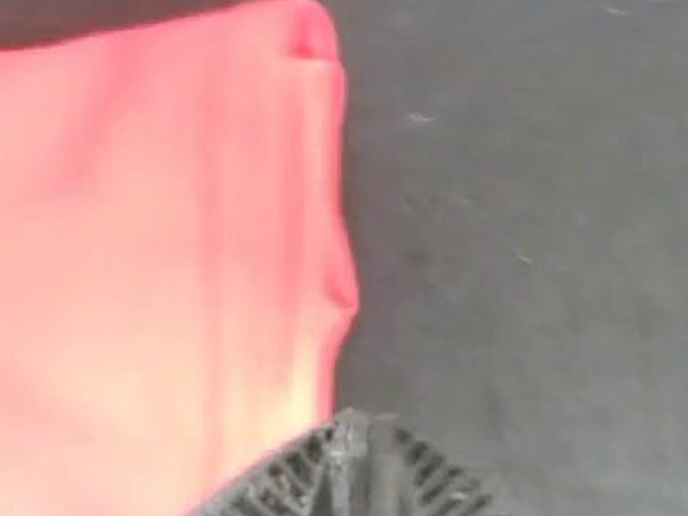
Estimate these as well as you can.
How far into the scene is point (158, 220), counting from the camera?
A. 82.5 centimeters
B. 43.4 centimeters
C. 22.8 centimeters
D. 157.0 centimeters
C
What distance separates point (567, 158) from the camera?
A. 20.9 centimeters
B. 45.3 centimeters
A
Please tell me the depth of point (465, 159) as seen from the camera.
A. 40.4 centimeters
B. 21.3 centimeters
B
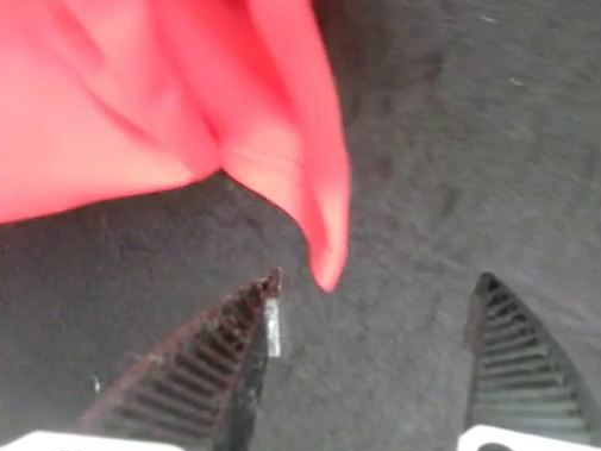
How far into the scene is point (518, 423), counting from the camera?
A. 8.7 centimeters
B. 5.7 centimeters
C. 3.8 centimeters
A
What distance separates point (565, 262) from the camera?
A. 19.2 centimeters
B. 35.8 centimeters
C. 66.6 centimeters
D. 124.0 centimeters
A
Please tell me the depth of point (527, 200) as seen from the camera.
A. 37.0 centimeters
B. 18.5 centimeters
B
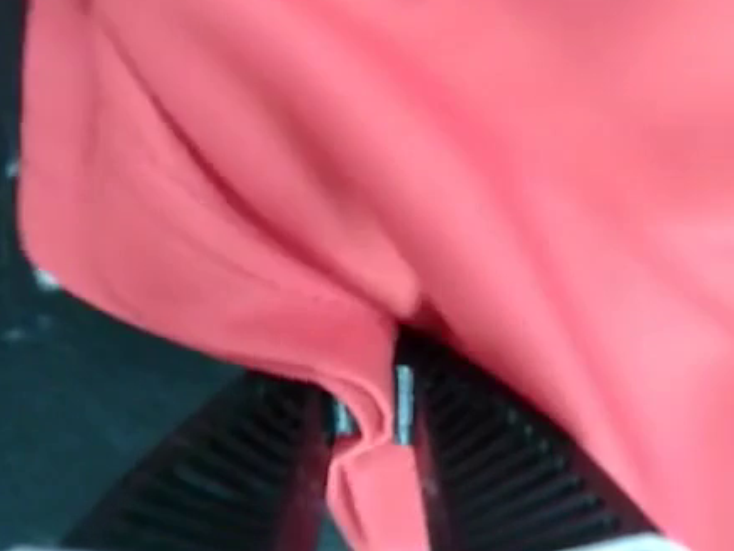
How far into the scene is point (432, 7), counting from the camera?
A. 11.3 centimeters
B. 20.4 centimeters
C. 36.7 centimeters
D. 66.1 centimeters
A
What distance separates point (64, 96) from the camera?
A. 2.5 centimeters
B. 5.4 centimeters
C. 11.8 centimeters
C
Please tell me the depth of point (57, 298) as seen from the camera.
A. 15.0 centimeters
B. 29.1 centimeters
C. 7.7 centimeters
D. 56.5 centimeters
A
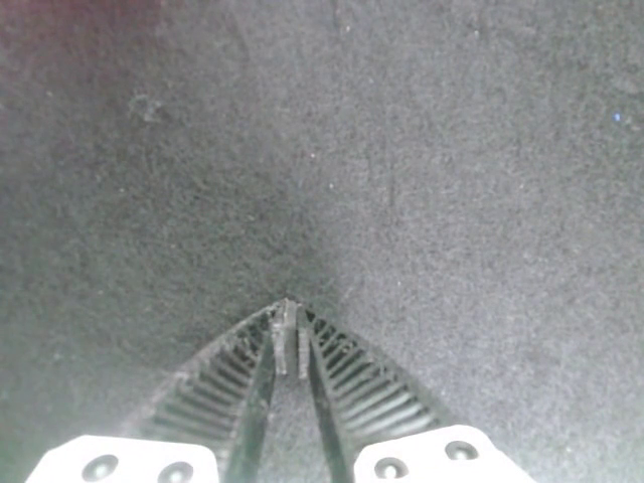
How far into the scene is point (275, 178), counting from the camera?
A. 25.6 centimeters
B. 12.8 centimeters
B
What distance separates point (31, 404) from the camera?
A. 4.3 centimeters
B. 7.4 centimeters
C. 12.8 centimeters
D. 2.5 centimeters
C
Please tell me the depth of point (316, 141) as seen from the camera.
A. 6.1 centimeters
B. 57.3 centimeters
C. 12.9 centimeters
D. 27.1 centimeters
C
